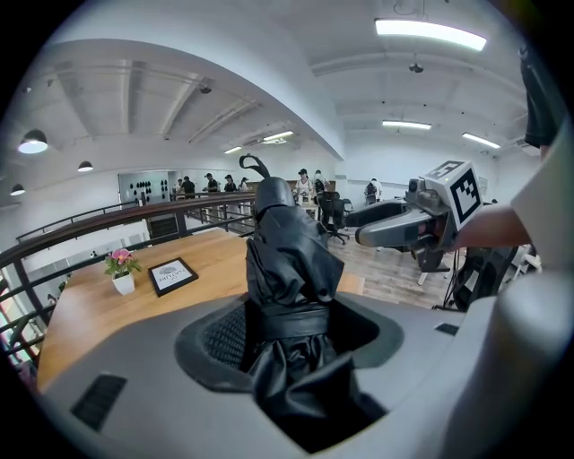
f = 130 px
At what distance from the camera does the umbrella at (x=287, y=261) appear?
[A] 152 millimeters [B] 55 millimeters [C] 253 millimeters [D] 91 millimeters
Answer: [D] 91 millimeters
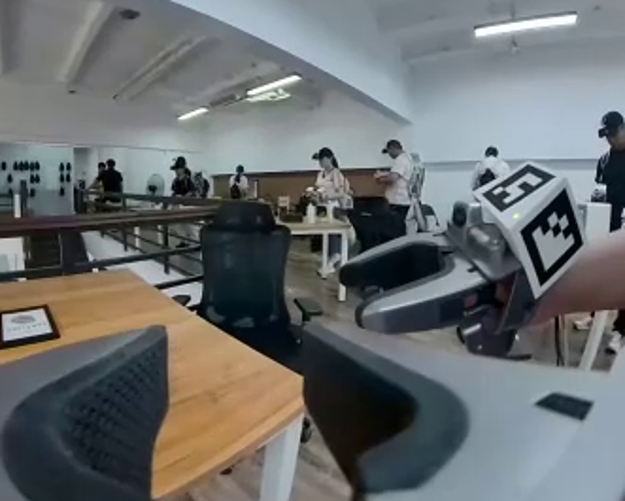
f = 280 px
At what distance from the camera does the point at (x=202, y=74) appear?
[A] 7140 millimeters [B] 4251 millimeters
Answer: [B] 4251 millimeters
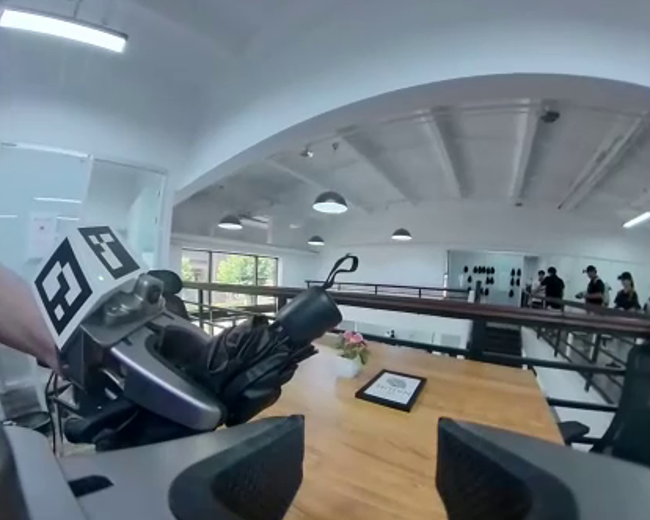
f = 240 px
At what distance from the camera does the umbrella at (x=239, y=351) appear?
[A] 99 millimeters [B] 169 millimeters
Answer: [B] 169 millimeters
